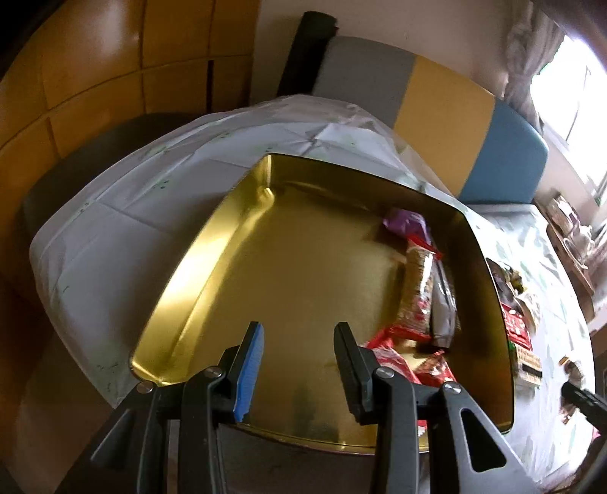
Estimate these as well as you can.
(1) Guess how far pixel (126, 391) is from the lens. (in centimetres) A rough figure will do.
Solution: 12
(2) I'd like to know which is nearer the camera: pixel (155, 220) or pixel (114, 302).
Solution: pixel (114, 302)
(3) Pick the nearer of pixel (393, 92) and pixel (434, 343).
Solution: pixel (434, 343)
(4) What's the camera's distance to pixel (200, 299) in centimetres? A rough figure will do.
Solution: 18
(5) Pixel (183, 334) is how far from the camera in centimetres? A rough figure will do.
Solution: 16
